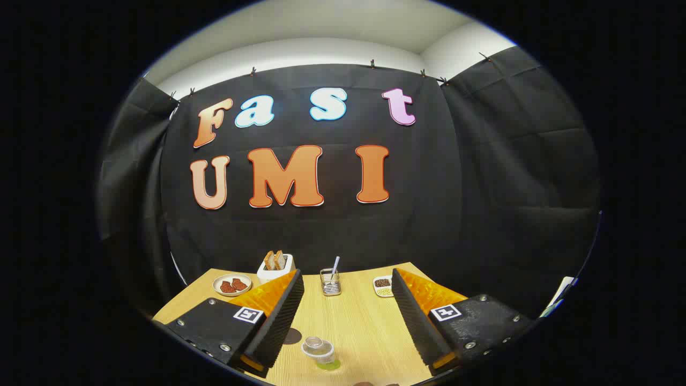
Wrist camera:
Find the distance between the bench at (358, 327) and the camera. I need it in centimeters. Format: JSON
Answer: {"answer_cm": 36.2}
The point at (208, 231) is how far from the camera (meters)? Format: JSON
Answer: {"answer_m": 0.692}
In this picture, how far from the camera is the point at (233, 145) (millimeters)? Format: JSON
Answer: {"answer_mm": 681}
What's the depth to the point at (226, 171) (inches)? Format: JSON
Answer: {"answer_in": 27.0}
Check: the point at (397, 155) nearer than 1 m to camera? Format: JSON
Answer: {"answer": true}
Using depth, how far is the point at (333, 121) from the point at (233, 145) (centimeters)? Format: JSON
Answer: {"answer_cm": 50.1}
